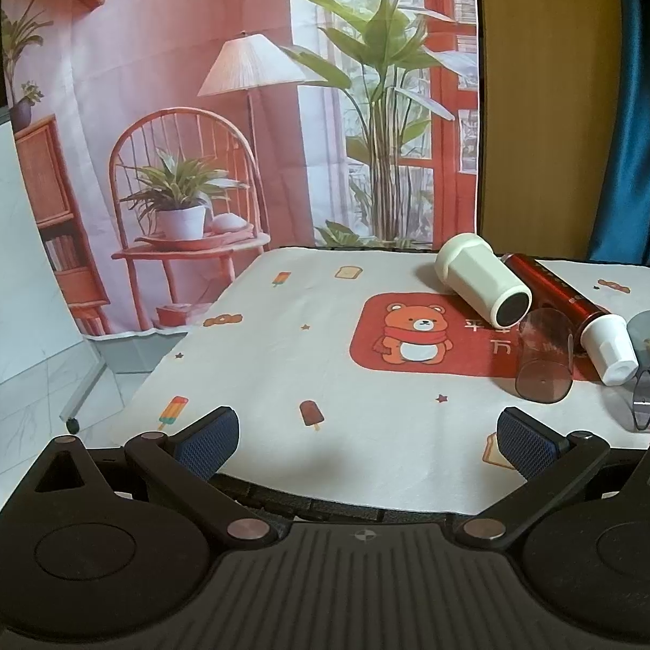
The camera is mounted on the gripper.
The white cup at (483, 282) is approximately 7.4cm in width.
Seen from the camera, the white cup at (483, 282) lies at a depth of 50.4cm.
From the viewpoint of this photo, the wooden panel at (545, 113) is 65.0cm away.
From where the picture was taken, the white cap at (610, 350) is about 39.8cm away.
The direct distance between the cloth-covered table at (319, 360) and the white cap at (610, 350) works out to 34.8cm.
